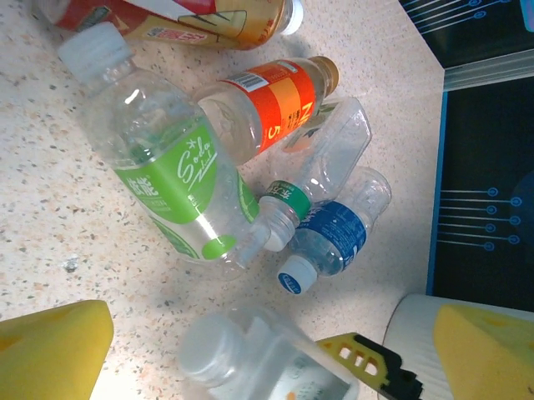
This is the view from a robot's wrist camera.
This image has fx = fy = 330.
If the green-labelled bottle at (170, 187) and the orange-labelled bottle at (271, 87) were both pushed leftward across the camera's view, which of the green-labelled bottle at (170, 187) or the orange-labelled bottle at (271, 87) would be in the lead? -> the green-labelled bottle
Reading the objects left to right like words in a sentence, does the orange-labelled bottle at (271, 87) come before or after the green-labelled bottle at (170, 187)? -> after
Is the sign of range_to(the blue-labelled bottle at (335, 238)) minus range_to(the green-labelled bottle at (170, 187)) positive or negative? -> positive
